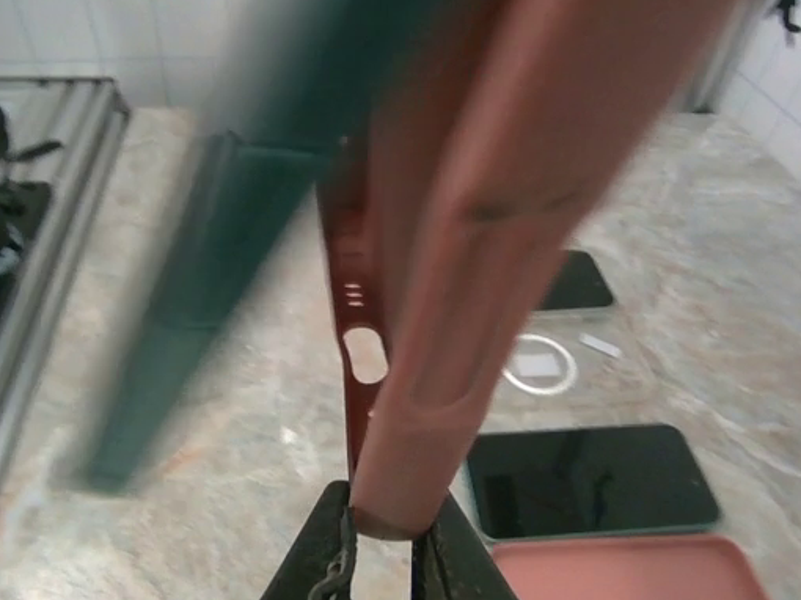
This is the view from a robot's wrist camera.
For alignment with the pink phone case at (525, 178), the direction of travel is right.
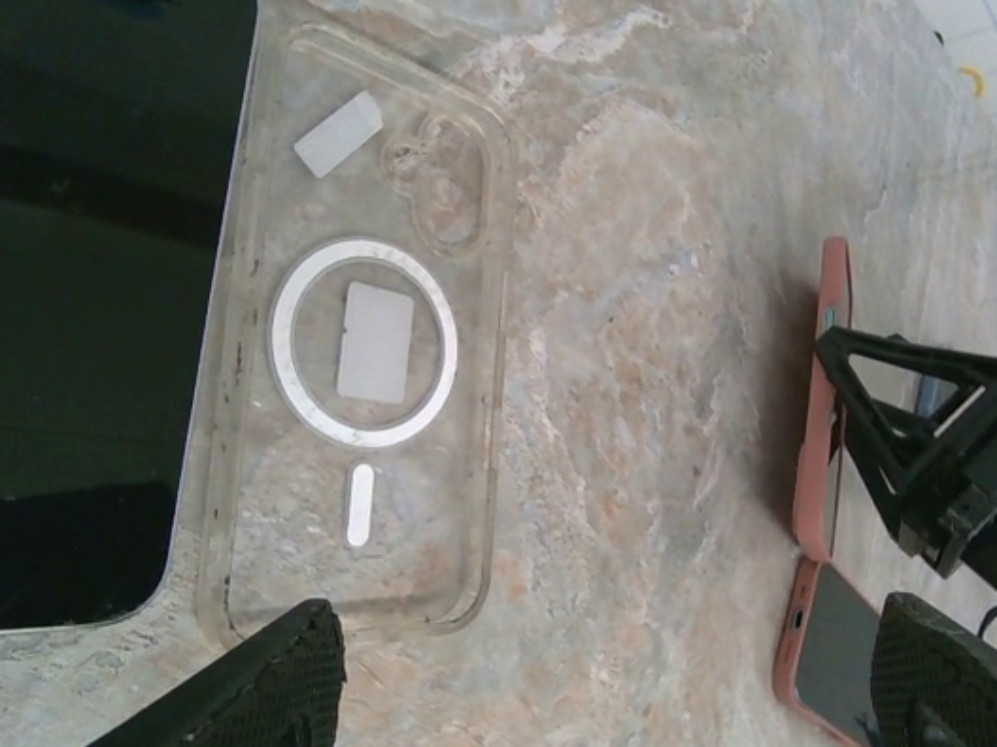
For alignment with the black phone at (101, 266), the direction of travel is left.
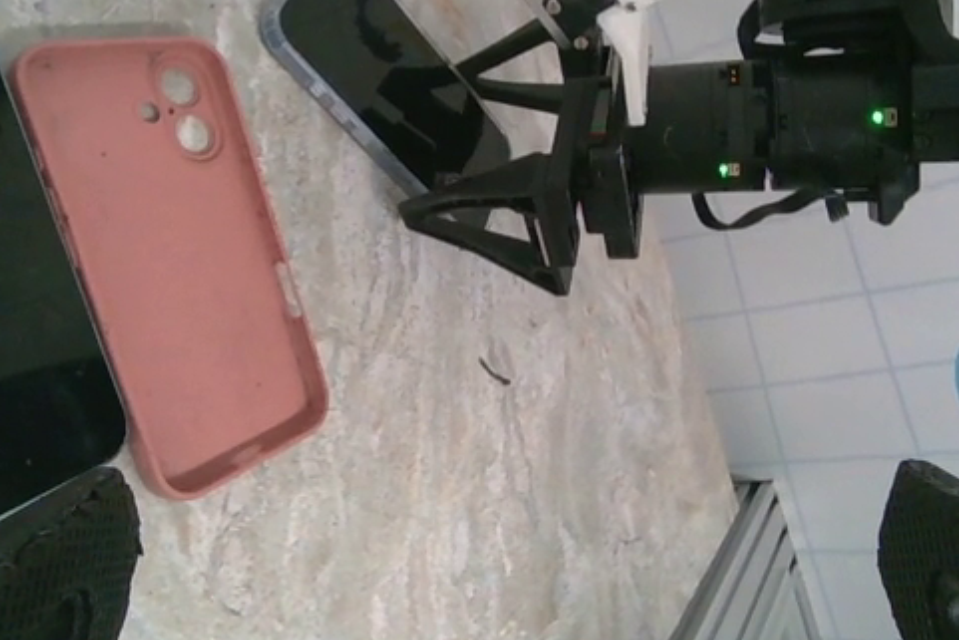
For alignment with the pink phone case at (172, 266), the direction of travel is left.
